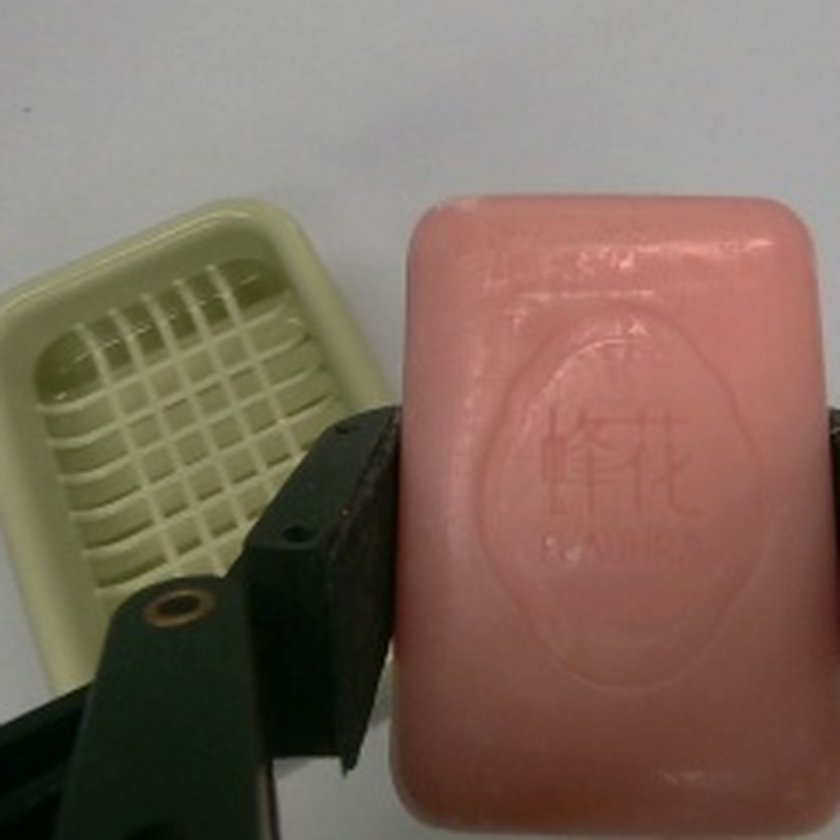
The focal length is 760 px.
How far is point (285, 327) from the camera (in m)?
0.190
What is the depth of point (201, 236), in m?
0.184
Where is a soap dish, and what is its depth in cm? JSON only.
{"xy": [166, 365], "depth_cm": 18.8}
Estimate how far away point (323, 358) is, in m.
0.179
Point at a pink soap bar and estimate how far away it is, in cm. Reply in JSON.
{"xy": [621, 645], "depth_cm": 8.1}
